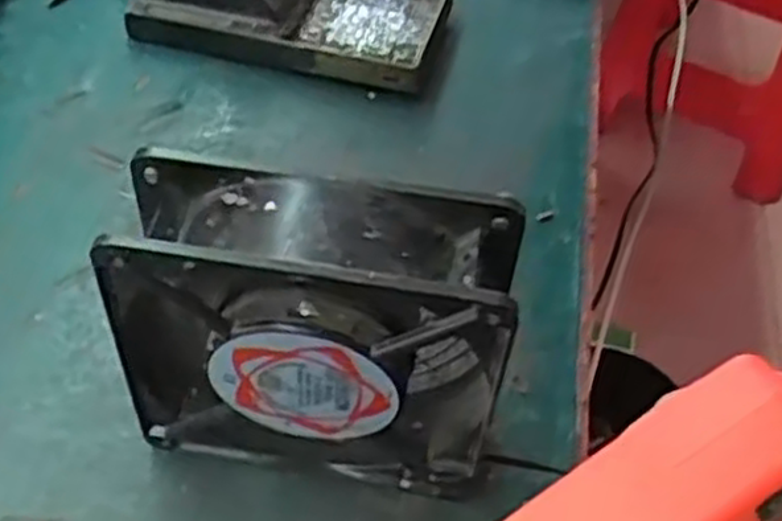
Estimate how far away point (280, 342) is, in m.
0.289
